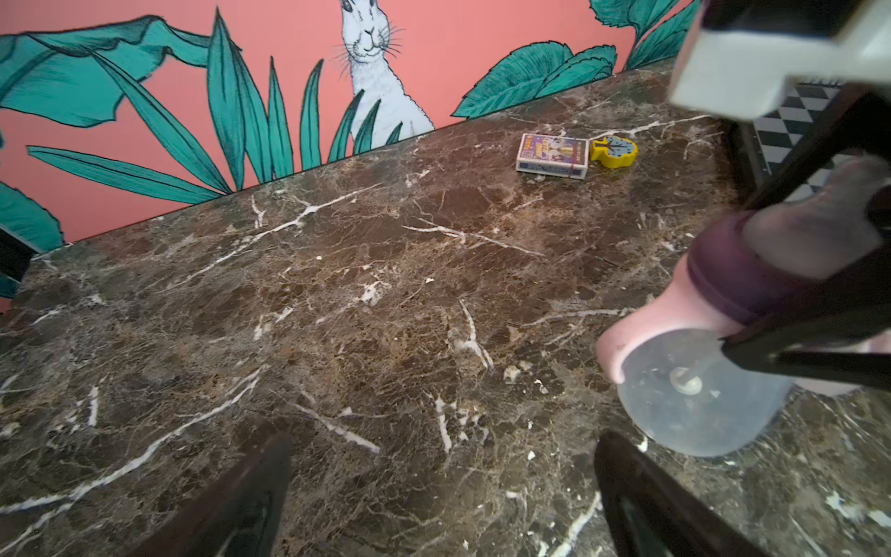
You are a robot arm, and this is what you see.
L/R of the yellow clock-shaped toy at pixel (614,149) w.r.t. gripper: right
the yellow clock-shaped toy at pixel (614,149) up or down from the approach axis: up
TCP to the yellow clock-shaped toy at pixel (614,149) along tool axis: 0.376 meters
